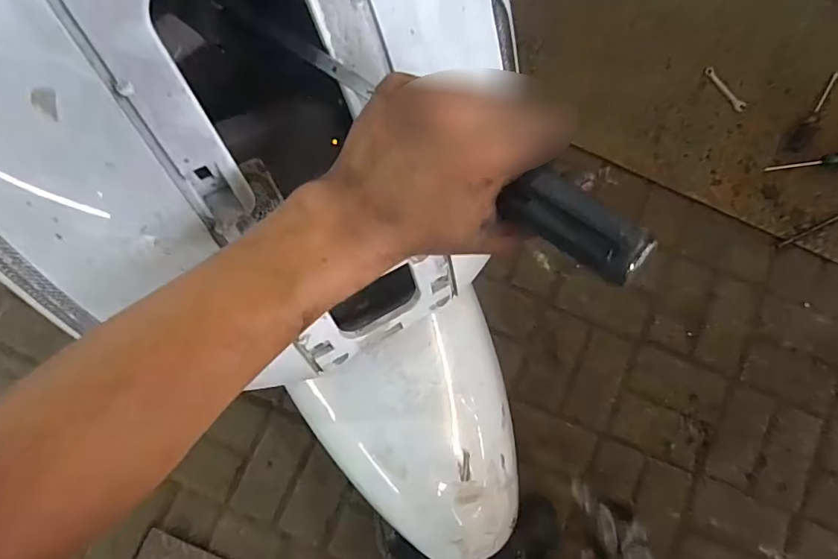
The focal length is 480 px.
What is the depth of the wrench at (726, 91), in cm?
111.0
